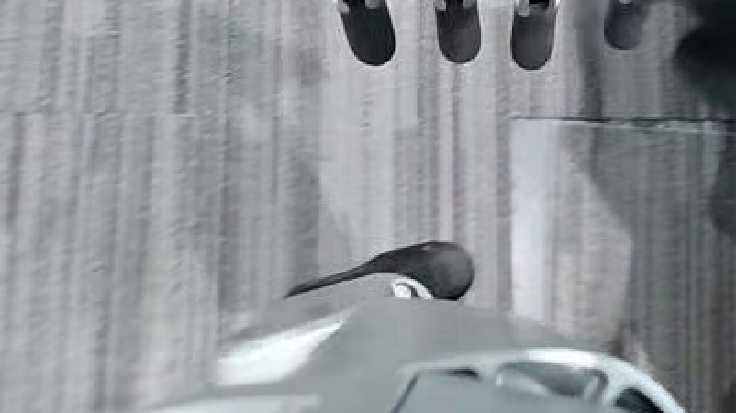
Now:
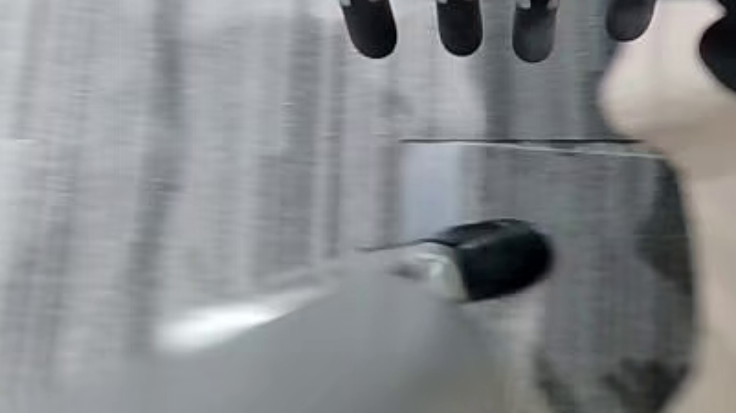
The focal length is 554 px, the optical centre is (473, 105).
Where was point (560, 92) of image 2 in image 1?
[643, 76]
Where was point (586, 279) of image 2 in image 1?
[668, 235]
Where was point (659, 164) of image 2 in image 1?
[721, 140]
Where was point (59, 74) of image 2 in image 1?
[209, 54]
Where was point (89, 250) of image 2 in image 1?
[248, 212]
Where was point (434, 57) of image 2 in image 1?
hidden
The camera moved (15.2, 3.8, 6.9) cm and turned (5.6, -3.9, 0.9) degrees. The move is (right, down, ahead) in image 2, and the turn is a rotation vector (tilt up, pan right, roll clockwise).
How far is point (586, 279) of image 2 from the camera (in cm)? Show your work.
In image 1: (668, 235)
Lens distortion: small
With the camera's turn undone = (668, 235) rotated by (-5.6, 3.9, -0.9) degrees = (720, 295)
Shift in x = 720 - 586 = 134 px
Pixels from centre = 720 - 473 = 247 px
Depth = (focal length * move right - pixels from centre * move ahead) / shift = (554 * 15.2 - 247 * 6.9) / 134 = (8420.8 - 1704.3) / 134 = 6716.5 / 134 = 50.1 cm
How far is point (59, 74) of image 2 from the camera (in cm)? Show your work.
In image 1: (209, 54)
Lens distortion: small
With the camera's turn undone = (209, 54) rotated by (-5.6, 3.9, -0.9) degrees = (254, 113)
Shift in x = 254 - 59 = 195 px
Pixels from centre = 254 - 473 = -219 px
Depth = (focal length * move right - pixels from centre * move ahead) / shift = (554 * 15.2 - (-219) * 6.9) / 195 = (8420.8 - (-1511.1)) / 195 = 9931.9 / 195 = 50.9 cm
